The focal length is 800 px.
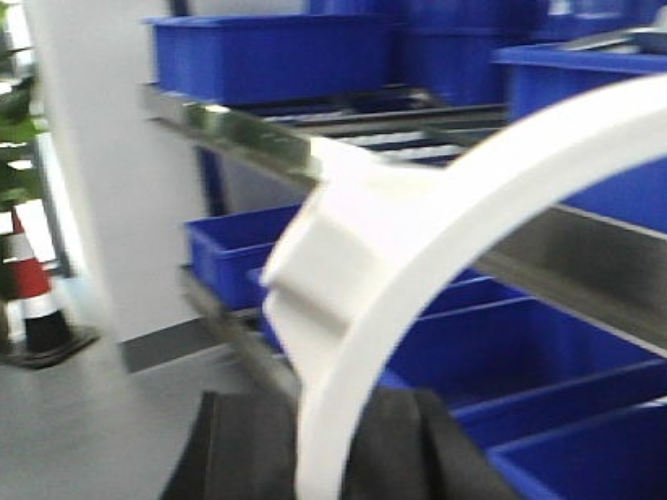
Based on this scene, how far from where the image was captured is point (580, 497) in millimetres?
1049

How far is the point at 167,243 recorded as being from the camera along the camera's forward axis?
8.643 feet

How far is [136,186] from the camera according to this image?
2.54 metres

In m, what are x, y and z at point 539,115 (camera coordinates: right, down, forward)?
(0.025, -0.016, 0.095)

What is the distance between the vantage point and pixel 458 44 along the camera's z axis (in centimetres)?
184.3

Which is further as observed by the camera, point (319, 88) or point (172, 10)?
point (172, 10)

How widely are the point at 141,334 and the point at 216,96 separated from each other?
1154 millimetres

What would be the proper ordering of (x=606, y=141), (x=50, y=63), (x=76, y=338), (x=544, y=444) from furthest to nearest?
(x=76, y=338) → (x=50, y=63) → (x=544, y=444) → (x=606, y=141)

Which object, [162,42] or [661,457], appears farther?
[162,42]

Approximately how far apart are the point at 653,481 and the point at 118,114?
1915mm

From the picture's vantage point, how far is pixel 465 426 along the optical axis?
1055mm

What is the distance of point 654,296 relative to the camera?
2.539 feet

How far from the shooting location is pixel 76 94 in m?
2.40

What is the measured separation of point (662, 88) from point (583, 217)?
2.514 ft

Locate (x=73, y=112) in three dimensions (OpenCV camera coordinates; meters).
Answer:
(-0.788, -0.418, 2.405)

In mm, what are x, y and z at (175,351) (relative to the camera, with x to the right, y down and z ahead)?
(-546, 354, 2760)

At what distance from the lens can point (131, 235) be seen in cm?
258.2

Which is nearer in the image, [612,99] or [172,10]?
[612,99]

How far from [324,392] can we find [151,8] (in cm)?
250.4

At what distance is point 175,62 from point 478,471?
198.4 cm

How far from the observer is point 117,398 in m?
2.55

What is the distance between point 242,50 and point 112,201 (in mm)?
936

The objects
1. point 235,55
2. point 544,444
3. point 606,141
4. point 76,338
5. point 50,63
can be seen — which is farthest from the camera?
point 76,338
